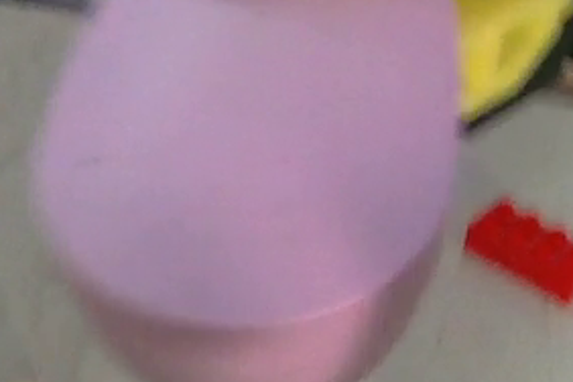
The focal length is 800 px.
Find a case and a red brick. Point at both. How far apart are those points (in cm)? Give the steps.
Case: pixel (248, 175), depth ≈ 6.8 cm
Red brick: pixel (531, 250), depth ≈ 41.2 cm
Offset in the image plane ≈ 14.8 cm
Depth offset = 41.2 − 6.8 = 34.4 cm
Distance = √(offset in the image plane² + depth offset²) = √(14.8² + 34.4²) = 37.4 cm
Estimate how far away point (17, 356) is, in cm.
38.0
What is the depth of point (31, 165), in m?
0.509
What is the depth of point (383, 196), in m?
0.068
